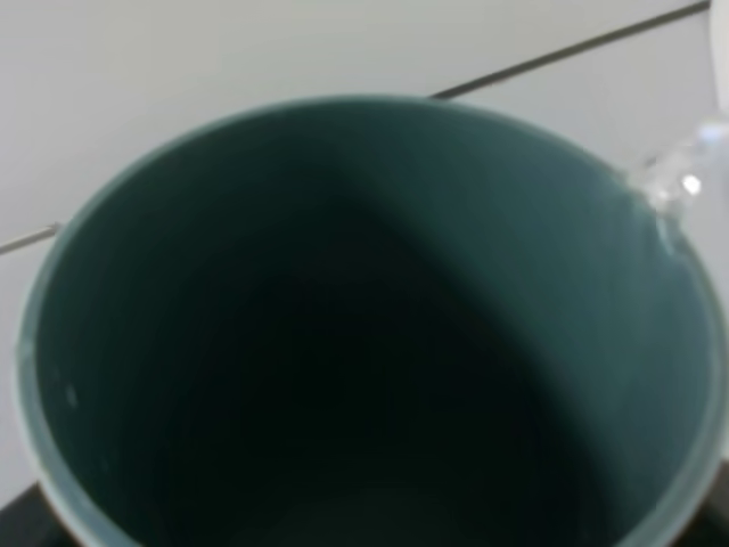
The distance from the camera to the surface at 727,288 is 37.1 cm.
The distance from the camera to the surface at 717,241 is 36.6 cm.
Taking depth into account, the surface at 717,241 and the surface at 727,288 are 2.7 cm apart.
